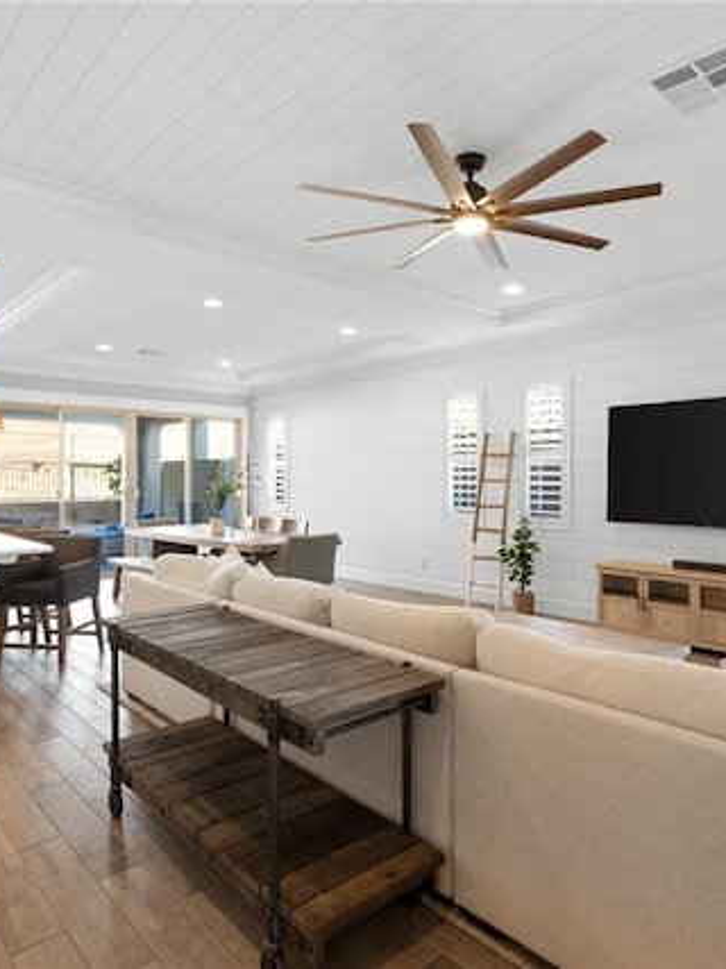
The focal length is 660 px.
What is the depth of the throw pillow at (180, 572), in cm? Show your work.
Opposite edges: (153, 561), (208, 576)
True span: about 32.3 cm
Span in pixels = sqrt((208 - 153)^2 + (576 - 561)^2) = 57 px
Distance from the camera = focal length * true span / span in pixels = 660 * 32.3 / 57 = 374.0 cm
